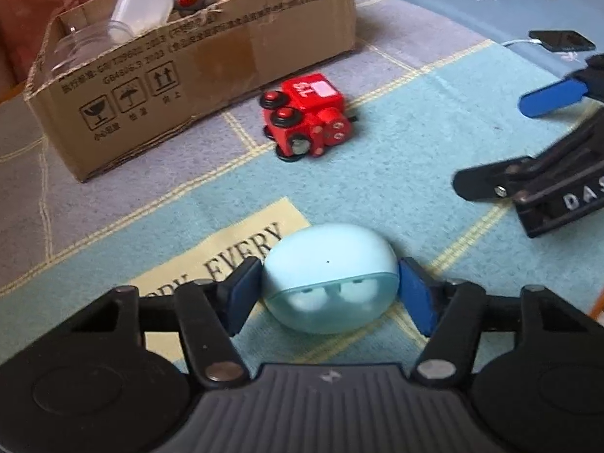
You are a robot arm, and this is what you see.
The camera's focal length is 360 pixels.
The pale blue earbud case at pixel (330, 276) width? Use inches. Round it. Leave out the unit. 2
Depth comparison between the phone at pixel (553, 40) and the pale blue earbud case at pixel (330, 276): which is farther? phone
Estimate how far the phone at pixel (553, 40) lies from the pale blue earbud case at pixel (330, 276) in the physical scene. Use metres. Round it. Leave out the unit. 0.70
